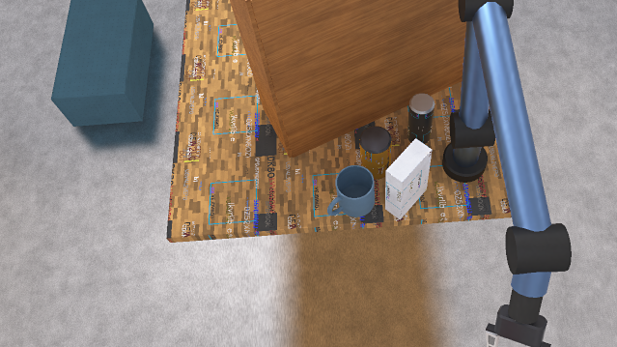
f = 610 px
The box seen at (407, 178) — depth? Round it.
Approx. 1.1 metres.

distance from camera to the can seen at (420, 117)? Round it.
Approx. 1.3 metres.

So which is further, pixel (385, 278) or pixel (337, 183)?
Pixel (385, 278).

